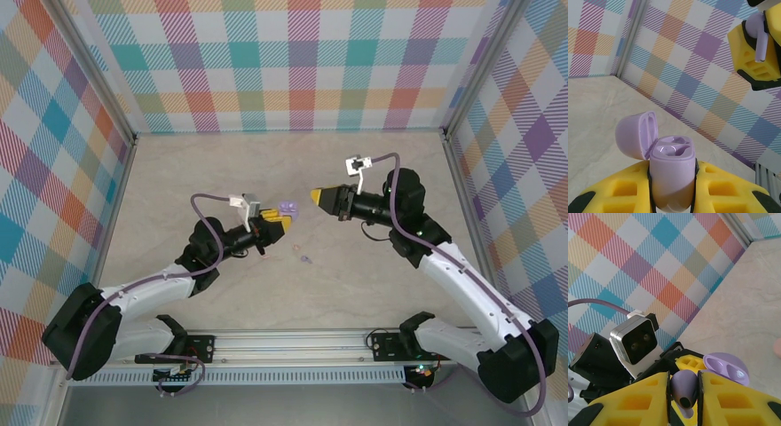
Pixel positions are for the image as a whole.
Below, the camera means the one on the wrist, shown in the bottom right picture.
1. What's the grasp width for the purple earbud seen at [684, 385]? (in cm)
1.1 cm.
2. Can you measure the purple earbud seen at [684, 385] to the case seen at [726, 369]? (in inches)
4.1 in.
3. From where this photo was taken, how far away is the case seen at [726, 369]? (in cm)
17.1 cm.
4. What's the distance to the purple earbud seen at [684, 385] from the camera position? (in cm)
7.7 cm.
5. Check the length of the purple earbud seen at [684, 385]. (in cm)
1.6 cm.
